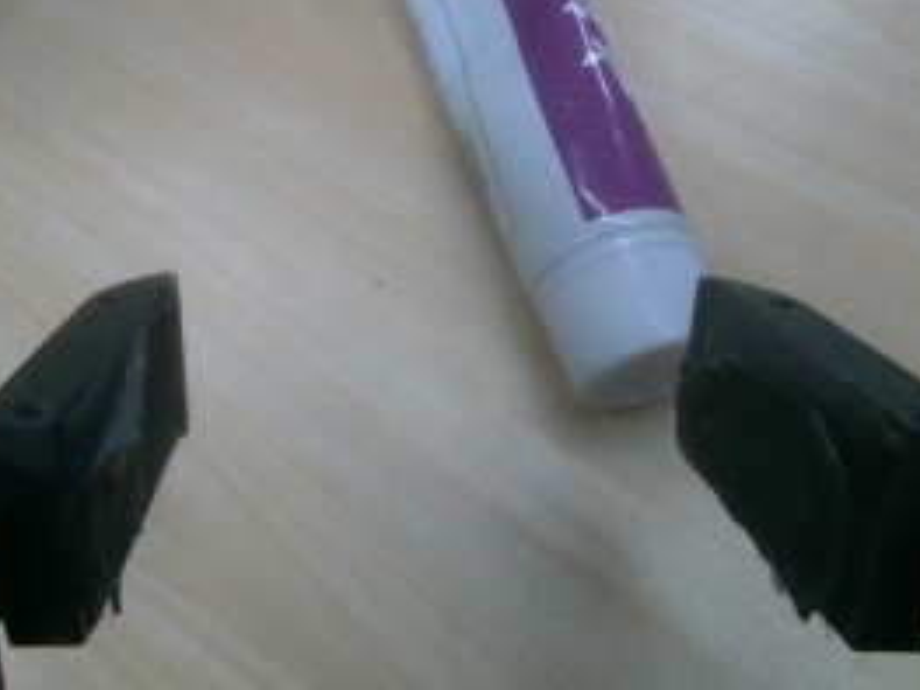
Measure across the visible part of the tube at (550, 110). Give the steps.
Actual span ≈ 2.9 cm
Endpoints: (467, 147), (618, 81)
Span in pixels = √((618 - 467)² + (147 - 81)²) = 165 px
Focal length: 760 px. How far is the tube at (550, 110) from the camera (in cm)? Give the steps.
Distance from the camera = focal length · actual span / span in pixels = 760 · 2.9 / 165 = 13.4 cm
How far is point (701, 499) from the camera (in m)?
0.126
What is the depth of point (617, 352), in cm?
11.6
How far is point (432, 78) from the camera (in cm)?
16.8
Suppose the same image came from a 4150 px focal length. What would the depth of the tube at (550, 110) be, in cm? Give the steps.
Distance from the camera = focal length · actual span / span in pixels = 4150 · 2.9 / 165 = 72.9 cm
